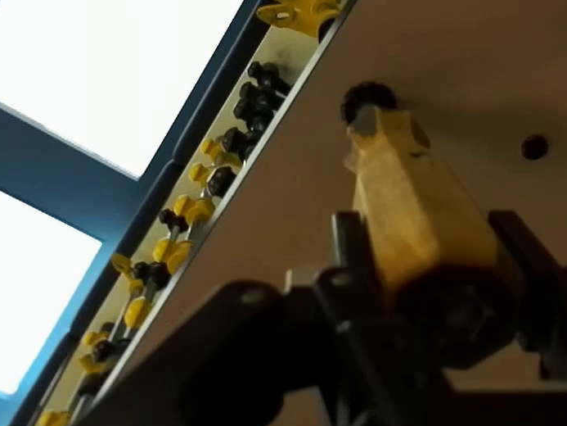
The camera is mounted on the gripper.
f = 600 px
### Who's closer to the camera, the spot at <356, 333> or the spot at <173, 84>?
The spot at <356, 333>

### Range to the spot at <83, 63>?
11 feet

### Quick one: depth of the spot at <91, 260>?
13 feet

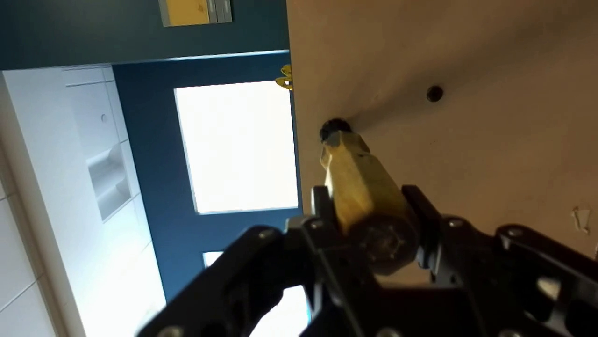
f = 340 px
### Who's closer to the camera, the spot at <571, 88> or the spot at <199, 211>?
The spot at <571, 88>

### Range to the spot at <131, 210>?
12 feet

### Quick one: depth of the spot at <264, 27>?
6 feet

